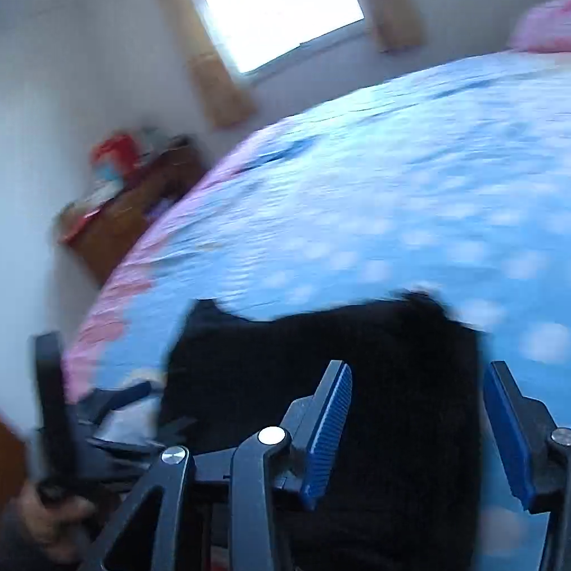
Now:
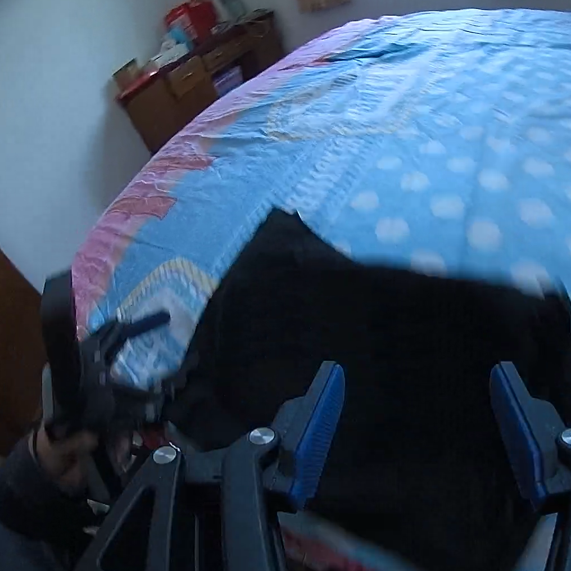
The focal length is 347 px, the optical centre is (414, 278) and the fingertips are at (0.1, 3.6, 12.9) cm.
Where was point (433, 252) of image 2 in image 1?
[335, 298]
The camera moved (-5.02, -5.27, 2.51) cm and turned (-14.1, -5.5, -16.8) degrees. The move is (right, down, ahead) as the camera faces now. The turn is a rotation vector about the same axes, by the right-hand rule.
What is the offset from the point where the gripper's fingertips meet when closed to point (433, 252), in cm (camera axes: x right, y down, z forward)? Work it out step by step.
Match in image 1: (335, 298)
Lens distortion: small
With the camera's turn undone = (335, 298) rotated by (14.1, 5.5, 16.8) degrees = (378, 194)
Shift in y = 194 - 252 = -58 px
Pixels from centre = 194 - 278 = -84 px
Depth = (focal length * move down - pixels from centre * move ahead) / shift = (347 * (-5.27) - (-84) * 2.51) / (-58) = (-1828.69 - (-210.84)) / (-58) = -1617.85 / (-58) = 27.9 cm
Right of the camera = (x - centre x) * depth / focal length = (433 - 414) * 27.9 / 347 = 1.5 cm
Down from the camera = (y - centre y) * depth / focal length = (252 - 278) * 27.9 / 347 = -2.1 cm
From the fingertips = (right, down, depth) - fingertips = (1.5, -2.1, 27.9) - (0.1, 3.6, 12.9) = (1.4, -5.7, 15.0) cm
Is that point where the fingertips would close? no
